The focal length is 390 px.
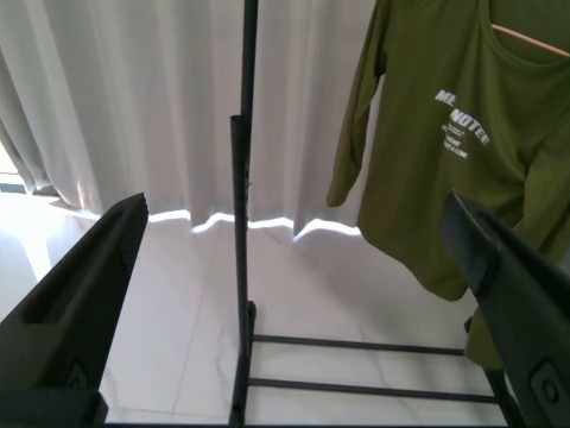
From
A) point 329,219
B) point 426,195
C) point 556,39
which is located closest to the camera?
point 556,39

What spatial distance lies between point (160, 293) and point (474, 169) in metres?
1.04

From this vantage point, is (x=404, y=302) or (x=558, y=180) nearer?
(x=558, y=180)

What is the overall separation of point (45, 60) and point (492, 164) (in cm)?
133.1

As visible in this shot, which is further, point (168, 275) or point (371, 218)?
point (168, 275)

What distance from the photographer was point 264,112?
135.7cm

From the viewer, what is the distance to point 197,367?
1105 millimetres

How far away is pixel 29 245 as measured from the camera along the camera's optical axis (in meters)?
1.41

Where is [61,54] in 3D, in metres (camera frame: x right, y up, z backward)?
(-0.724, 0.518, -1.198)

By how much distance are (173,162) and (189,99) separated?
26.6 centimetres

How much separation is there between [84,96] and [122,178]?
34.9 cm

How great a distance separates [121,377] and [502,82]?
1.12 metres

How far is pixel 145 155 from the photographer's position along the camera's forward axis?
143.6 centimetres

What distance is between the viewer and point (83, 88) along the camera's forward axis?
1.28 m

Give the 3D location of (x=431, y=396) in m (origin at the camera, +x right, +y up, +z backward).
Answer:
(0.401, -0.501, -1.073)

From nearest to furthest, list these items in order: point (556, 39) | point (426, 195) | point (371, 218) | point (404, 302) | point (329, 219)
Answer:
1. point (556, 39)
2. point (426, 195)
3. point (371, 218)
4. point (404, 302)
5. point (329, 219)

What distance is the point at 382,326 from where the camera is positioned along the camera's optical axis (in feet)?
4.11

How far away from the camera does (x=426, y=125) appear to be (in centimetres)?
71.2

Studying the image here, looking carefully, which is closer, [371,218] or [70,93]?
[371,218]

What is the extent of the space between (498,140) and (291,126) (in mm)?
853

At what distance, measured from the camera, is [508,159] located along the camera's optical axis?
60.7 centimetres

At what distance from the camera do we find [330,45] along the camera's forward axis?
1207 millimetres

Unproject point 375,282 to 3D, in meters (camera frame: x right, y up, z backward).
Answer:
(0.324, -0.246, -1.402)
